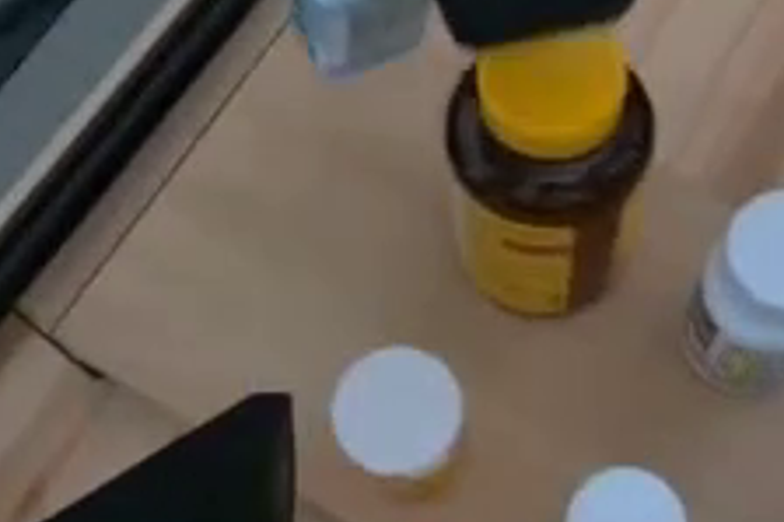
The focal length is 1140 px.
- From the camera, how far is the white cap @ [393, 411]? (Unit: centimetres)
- 38.6 centimetres from the camera.
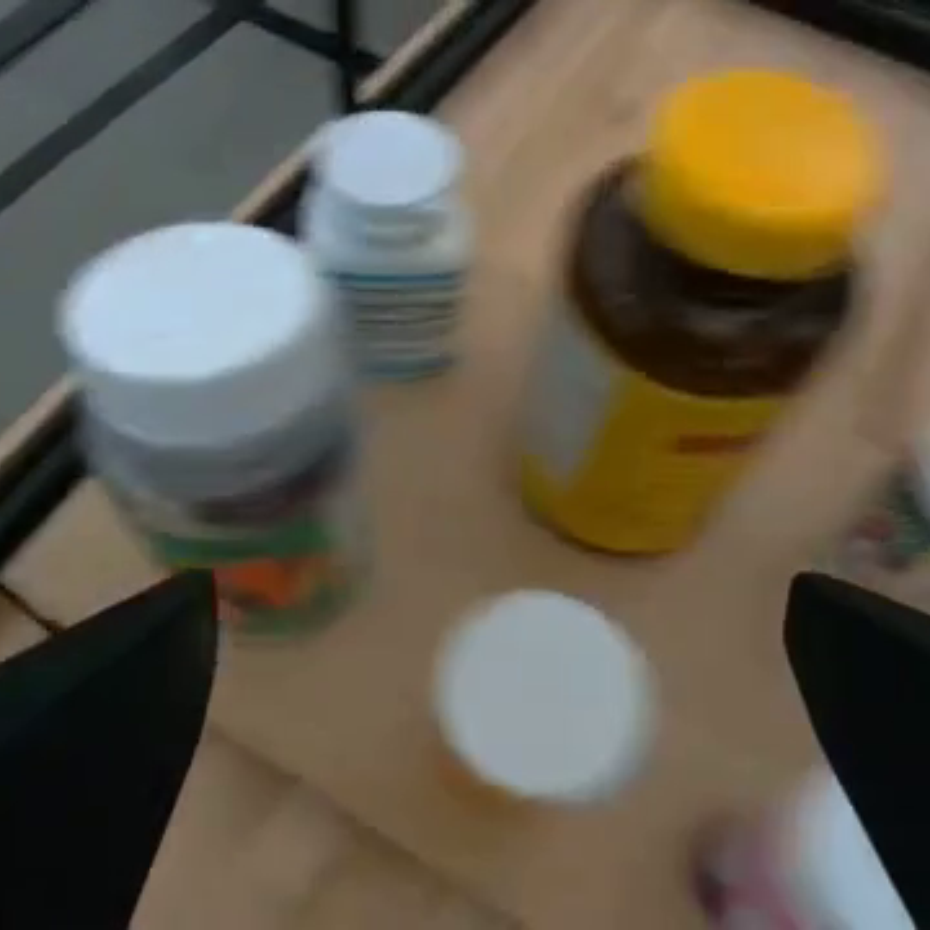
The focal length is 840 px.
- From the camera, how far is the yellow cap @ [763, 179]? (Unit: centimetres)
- 16.1 centimetres from the camera.
